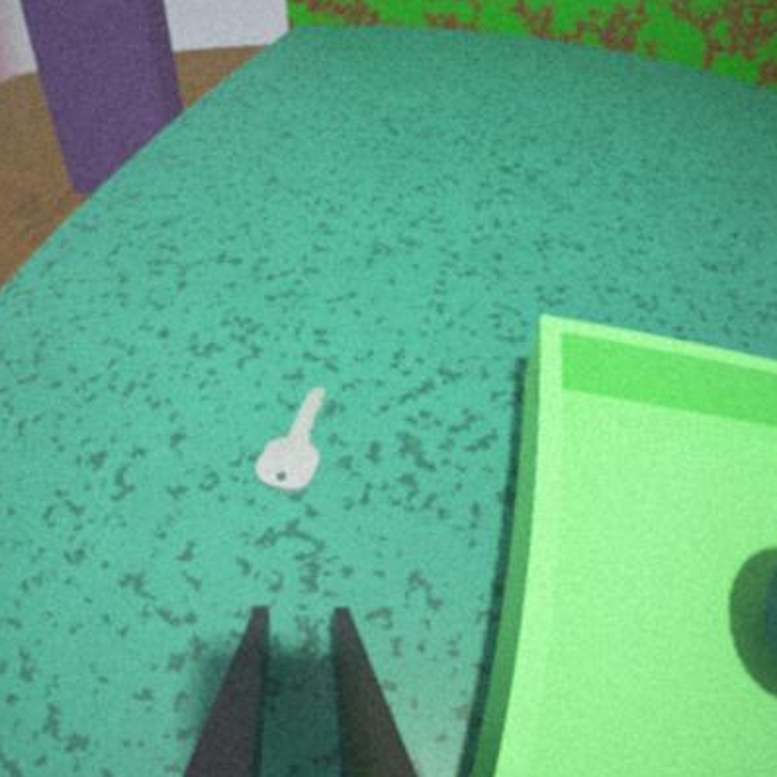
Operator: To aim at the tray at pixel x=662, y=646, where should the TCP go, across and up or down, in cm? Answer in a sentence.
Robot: Lining the jaws up with the tray requires a translation of 11.0 cm right and 0.8 cm down.
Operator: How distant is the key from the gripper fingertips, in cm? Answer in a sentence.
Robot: The distance from the fingertips to the key is 6.7 cm.
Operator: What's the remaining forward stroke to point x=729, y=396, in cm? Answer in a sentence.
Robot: Depth-wise, along the approach, point x=729, y=396 lies in front of the fingers by 4.1 cm.
